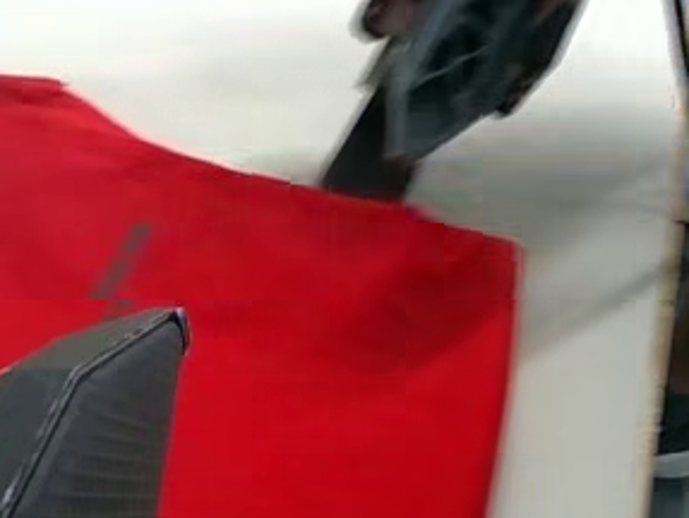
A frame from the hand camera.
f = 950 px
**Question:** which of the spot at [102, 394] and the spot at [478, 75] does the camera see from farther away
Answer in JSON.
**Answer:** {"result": "spot at [478, 75]"}

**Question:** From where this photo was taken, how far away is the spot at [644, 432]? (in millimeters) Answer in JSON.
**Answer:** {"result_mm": 243}

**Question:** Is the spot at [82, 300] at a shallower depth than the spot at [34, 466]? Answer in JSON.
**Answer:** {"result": false}

